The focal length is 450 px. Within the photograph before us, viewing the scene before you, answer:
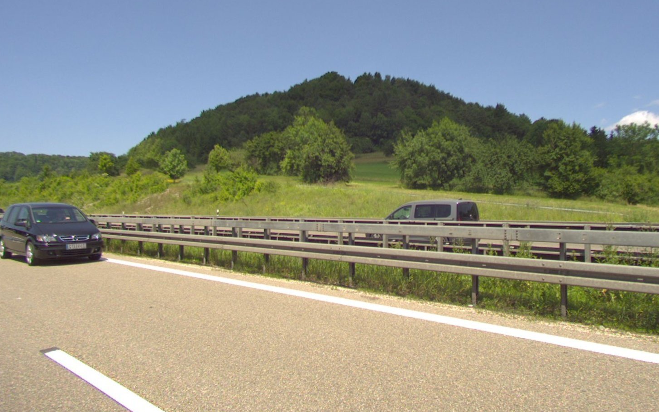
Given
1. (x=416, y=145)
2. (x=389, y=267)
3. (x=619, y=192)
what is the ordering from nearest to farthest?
(x=389, y=267) < (x=619, y=192) < (x=416, y=145)

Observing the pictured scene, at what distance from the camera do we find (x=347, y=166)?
7106 cm

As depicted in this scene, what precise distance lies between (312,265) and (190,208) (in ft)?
168

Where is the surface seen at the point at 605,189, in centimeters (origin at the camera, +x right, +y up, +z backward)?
(3501, 205, -5587)

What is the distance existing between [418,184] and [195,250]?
5119cm

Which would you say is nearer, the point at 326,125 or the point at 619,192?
the point at 619,192

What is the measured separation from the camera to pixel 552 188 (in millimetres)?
58048

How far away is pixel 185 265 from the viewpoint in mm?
12523

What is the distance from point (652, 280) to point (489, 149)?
60610 mm

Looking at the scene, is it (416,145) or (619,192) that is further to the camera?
(416,145)

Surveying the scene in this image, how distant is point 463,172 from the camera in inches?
2831

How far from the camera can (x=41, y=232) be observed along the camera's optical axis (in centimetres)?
1252

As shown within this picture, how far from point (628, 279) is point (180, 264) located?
426 inches

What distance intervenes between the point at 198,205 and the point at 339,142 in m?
24.2

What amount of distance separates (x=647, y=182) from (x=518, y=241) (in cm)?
6164

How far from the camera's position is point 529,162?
59414 millimetres

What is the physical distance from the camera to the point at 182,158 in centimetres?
7768

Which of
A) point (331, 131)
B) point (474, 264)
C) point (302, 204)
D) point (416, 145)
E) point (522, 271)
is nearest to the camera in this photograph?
point (522, 271)

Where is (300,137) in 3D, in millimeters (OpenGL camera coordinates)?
(-4626, 10683, -73135)

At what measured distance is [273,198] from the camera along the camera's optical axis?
163 feet

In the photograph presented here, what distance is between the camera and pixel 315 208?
137 feet

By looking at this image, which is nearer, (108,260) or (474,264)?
(474,264)

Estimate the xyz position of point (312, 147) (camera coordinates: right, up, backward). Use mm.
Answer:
(-2697, 8938, -71514)
